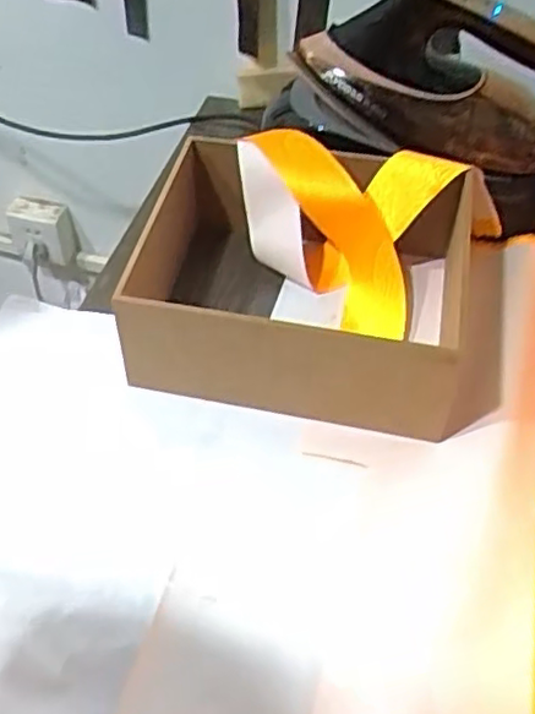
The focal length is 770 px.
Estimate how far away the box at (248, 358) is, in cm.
64.0
